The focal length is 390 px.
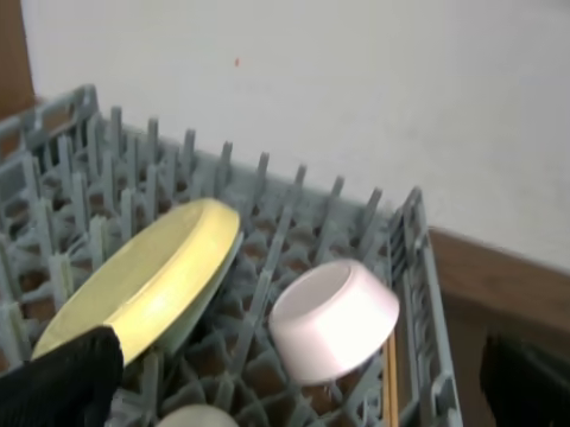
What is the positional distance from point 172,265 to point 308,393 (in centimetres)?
20.0

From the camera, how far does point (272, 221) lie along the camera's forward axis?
0.54m

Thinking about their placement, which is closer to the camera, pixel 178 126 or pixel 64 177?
pixel 64 177

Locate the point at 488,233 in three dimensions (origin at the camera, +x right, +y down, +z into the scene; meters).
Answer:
(0.336, 0.032, 0.624)

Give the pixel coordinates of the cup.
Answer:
[198,414]

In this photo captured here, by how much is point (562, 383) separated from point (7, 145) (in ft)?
1.72

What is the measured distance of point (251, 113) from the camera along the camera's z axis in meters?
0.61

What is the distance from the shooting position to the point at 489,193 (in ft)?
1.94

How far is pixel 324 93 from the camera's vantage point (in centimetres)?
56.8

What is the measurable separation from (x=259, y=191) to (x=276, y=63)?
18.9 cm

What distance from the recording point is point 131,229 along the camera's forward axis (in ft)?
1.38

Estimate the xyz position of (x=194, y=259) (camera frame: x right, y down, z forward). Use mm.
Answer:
(-55, 28, 238)

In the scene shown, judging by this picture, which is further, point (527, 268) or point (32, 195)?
point (527, 268)

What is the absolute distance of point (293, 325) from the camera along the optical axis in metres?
0.30

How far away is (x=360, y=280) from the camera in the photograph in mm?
314

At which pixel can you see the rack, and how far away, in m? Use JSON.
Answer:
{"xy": [412, 237], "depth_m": 0.467}

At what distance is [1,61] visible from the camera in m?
0.60

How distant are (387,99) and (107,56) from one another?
442 millimetres

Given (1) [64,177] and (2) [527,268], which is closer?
(1) [64,177]
